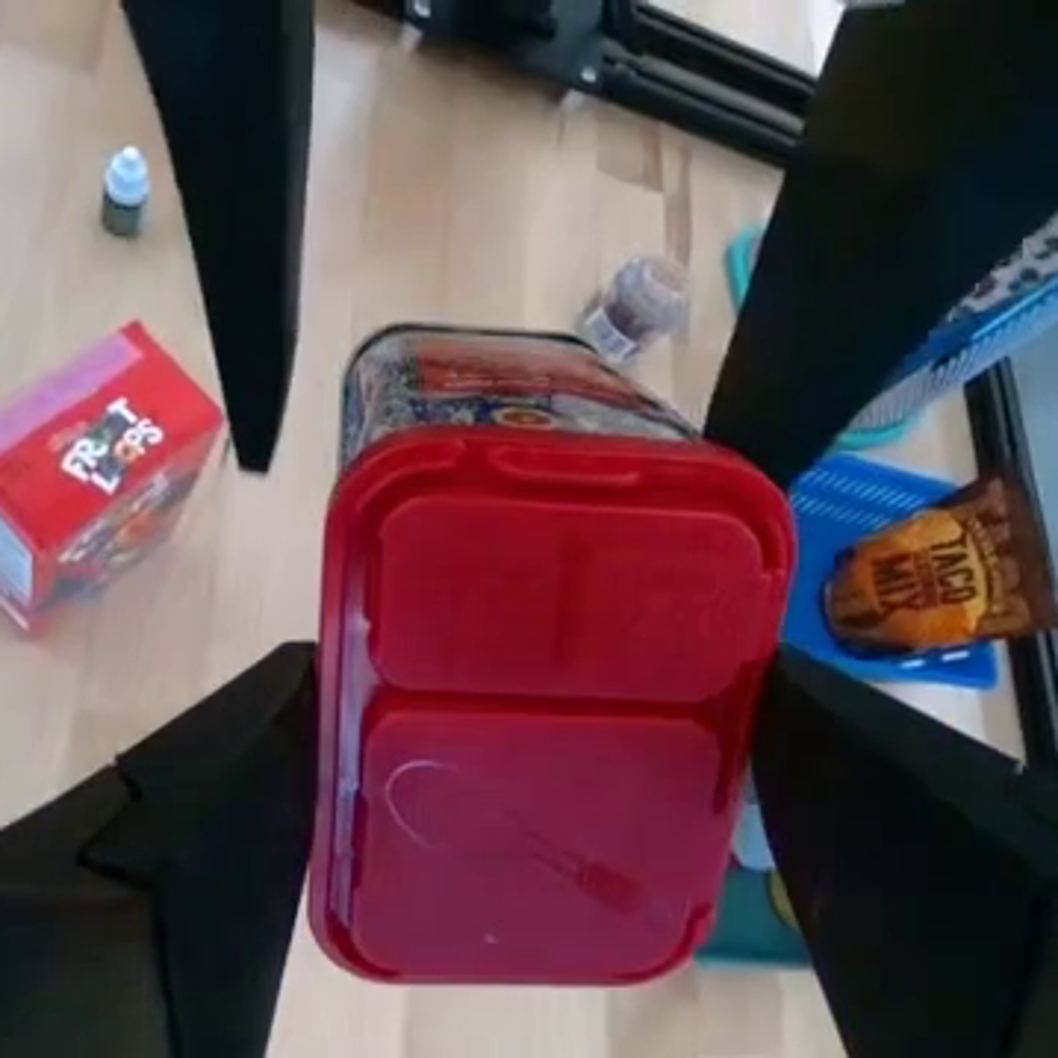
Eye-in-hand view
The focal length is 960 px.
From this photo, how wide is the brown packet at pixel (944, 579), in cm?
Probably around 6.8cm.

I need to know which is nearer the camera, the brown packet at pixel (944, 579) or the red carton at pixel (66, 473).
The red carton is nearer.

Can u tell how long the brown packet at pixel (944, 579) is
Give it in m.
That's around 0.113m.

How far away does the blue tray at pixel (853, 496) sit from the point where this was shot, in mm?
Maybe 524mm.

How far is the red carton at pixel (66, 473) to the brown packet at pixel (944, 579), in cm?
About 40.6cm.

